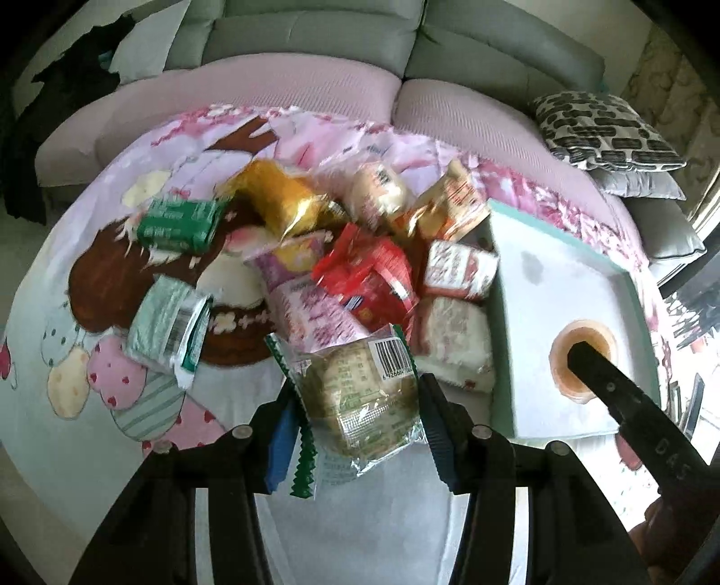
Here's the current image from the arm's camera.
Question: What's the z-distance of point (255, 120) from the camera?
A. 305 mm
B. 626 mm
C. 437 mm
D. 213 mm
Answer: A. 305 mm

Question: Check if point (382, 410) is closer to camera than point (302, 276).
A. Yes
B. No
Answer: A. Yes

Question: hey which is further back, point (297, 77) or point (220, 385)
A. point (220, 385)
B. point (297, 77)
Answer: B. point (297, 77)

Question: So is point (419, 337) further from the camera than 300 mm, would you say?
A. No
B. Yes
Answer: A. No

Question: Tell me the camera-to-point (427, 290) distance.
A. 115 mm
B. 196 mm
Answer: B. 196 mm

